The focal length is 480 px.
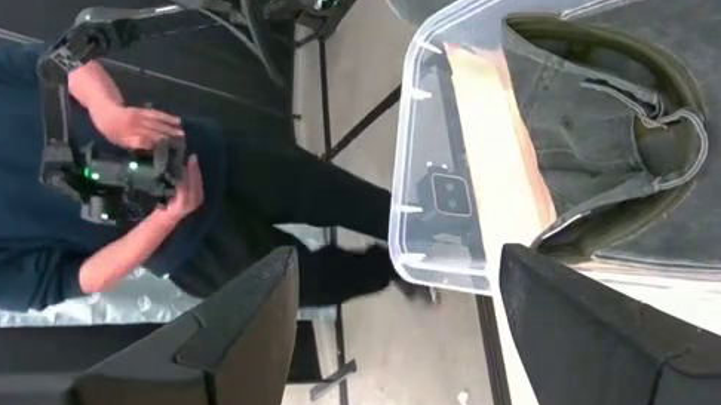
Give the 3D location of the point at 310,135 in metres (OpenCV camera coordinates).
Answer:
(-0.297, -0.403, 2.886)

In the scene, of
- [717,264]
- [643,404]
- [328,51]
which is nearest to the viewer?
[643,404]

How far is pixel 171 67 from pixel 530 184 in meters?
2.537

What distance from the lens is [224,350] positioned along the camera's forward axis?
64 millimetres

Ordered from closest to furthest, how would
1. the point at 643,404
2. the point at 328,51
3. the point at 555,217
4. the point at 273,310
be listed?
1. the point at 643,404
2. the point at 273,310
3. the point at 555,217
4. the point at 328,51

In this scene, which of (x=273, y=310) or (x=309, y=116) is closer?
(x=273, y=310)

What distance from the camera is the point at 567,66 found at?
0.954 feet

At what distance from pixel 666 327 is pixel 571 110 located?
28.7cm

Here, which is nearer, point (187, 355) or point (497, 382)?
point (187, 355)

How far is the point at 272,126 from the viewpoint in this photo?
2844 millimetres

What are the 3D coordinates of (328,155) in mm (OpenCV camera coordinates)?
(-176, -265, 2667)

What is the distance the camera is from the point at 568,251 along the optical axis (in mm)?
328

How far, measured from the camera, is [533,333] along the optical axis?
0.090 metres

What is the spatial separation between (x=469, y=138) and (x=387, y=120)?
171.4 centimetres

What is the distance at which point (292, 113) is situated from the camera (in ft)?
9.813

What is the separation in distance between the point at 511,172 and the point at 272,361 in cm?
40.0

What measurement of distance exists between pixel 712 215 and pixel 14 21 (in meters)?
2.696

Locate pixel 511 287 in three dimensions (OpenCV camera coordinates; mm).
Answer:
(31, 17, 100)

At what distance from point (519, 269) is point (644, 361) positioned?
0.035 metres

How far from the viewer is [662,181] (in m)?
0.285

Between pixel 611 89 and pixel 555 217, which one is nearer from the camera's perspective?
pixel 611 89

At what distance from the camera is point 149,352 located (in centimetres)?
6.3

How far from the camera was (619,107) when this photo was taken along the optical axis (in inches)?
11.71
